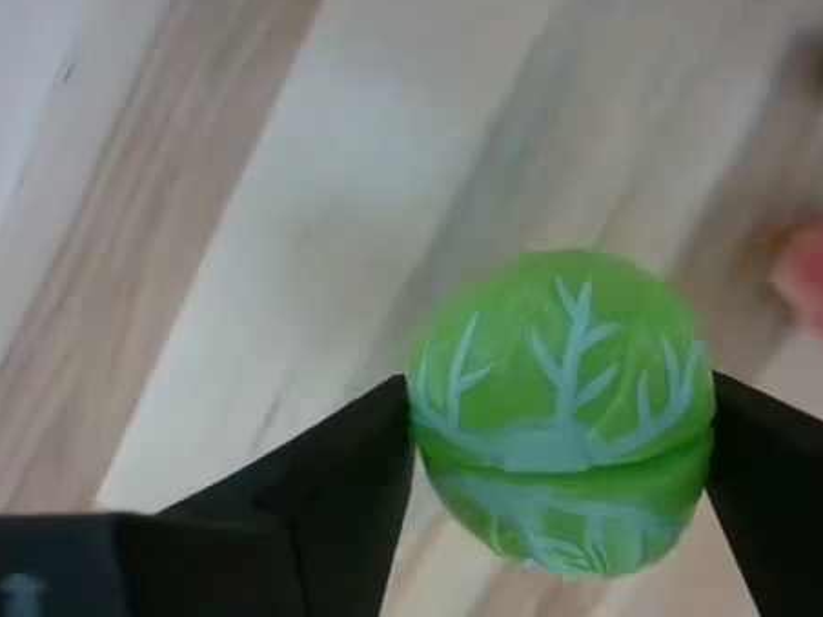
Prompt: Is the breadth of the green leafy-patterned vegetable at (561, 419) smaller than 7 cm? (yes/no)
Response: Yes

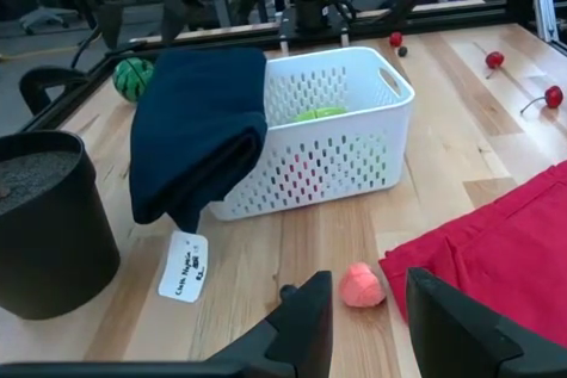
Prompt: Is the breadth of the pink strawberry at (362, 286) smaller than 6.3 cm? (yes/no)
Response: Yes

